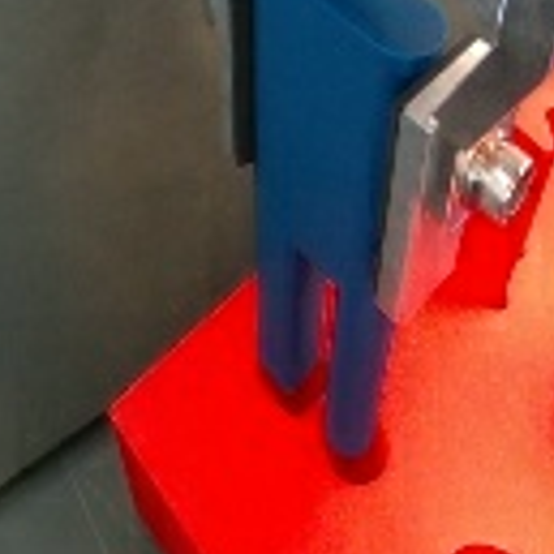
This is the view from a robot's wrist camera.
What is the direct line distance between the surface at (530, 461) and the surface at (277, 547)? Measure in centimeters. 7.5
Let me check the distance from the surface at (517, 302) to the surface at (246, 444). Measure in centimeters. 9.5
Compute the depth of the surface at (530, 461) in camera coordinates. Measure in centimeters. 18.8
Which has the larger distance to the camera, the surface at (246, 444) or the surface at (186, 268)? surface at (186, 268)
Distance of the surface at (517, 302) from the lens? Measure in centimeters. 21.5
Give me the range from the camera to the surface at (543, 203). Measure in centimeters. 23.7
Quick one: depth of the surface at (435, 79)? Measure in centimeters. 11.3
